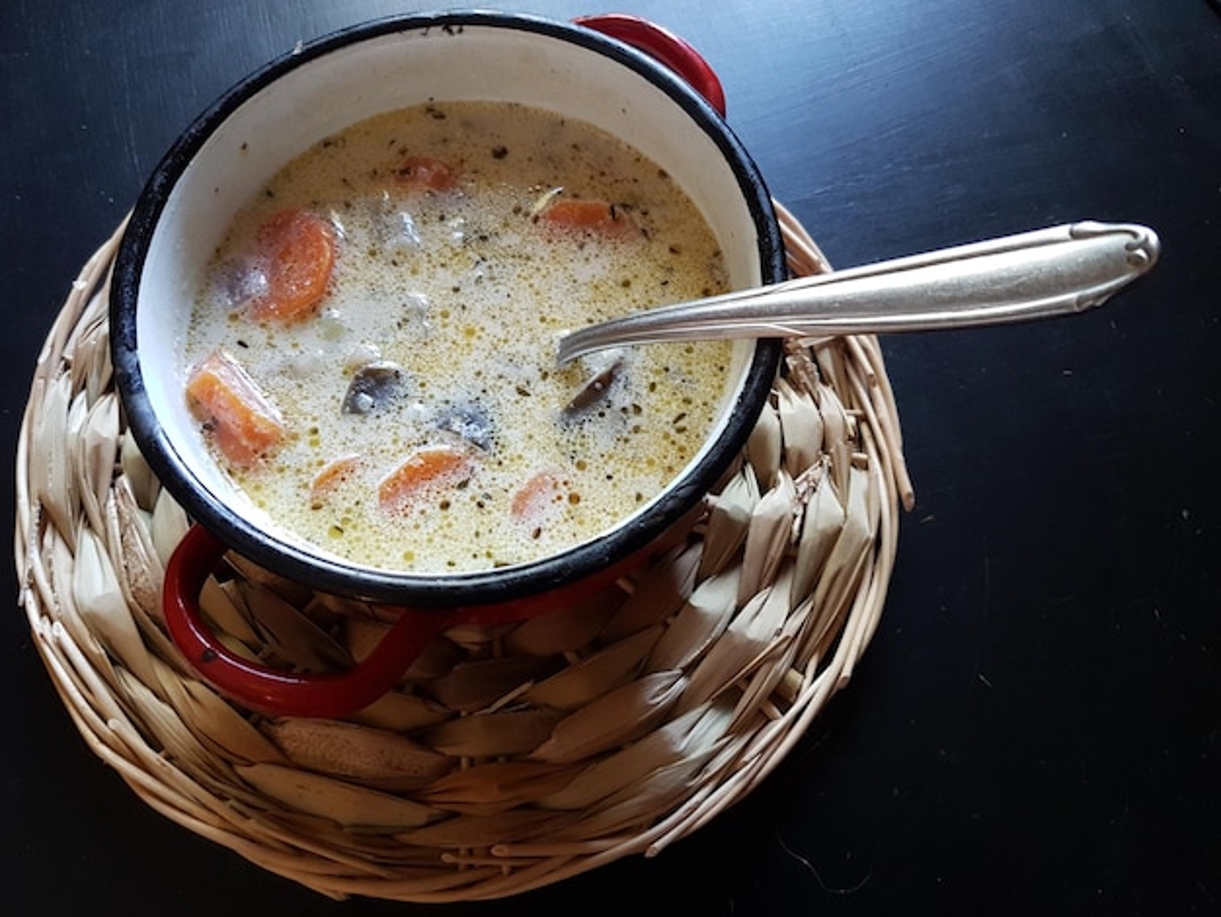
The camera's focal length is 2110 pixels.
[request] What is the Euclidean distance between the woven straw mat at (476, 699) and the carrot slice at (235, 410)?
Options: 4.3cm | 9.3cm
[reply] 9.3cm
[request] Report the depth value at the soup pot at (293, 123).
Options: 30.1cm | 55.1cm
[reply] 55.1cm
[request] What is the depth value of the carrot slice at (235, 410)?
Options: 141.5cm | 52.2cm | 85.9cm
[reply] 52.2cm
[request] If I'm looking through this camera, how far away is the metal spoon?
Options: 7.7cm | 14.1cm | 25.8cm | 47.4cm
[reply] 47.4cm
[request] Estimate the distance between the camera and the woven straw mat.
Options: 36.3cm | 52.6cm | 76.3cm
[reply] 52.6cm
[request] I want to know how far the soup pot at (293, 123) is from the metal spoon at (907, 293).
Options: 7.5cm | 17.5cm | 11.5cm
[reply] 17.5cm
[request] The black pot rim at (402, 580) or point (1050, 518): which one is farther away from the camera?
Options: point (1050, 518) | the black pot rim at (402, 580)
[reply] point (1050, 518)
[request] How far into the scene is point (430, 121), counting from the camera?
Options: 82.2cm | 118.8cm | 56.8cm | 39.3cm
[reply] 56.8cm
